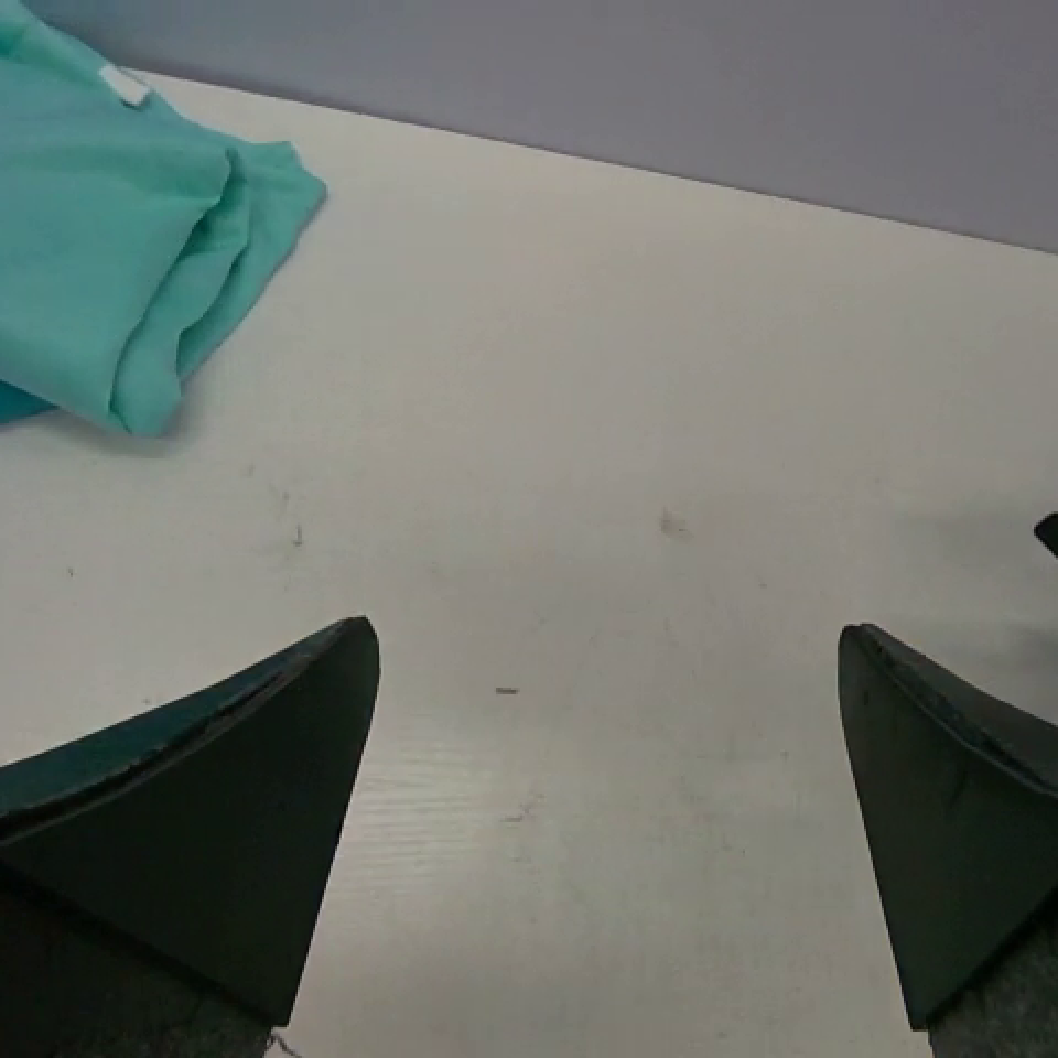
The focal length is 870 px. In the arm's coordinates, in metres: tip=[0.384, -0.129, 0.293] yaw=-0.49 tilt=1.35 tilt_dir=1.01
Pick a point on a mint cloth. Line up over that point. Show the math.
Mint cloth: at (111, 232)
Spot straight below the gripper: (450, 831)
Offset right in the picture ~ -0.198 m
Offset up in the picture ~ 0.266 m
Picture right, in the arm's axes = (cos(yaw), sin(yaw)) = (cos(-0.49), sin(-0.49)) = (0.882, -0.471)
Picture up, in the arm's axes = (-sin(yaw), cos(yaw)) = (0.471, 0.882)
Move = offset right * picture right + offset up * picture up = -0.198 * (0.882, -0.471) + 0.266 * (0.471, 0.882) = (-0.049, 0.328) m
Goal = tip + move = (0.384, -0.129) + (-0.049, 0.328) = (0.335, 0.199) m
Length of the move = sqrt((-0.049)**2 + 0.328**2) = 0.332 m
Lined up before moving (within 0.02 m)? 0.332 >= 0.02, so no
